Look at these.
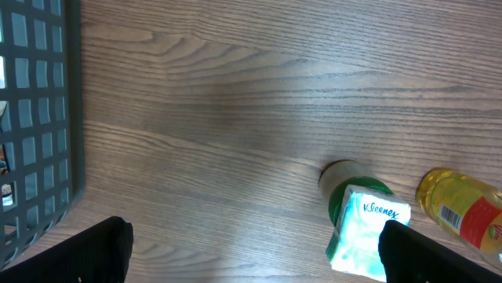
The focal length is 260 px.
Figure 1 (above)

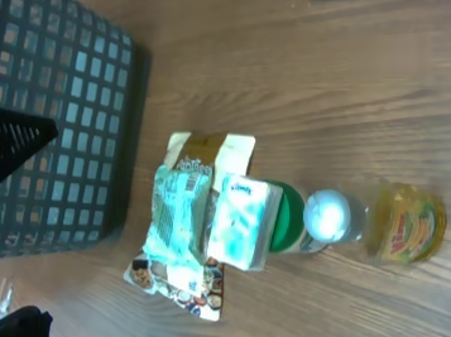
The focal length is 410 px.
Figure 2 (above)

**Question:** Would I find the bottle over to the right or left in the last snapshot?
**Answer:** right

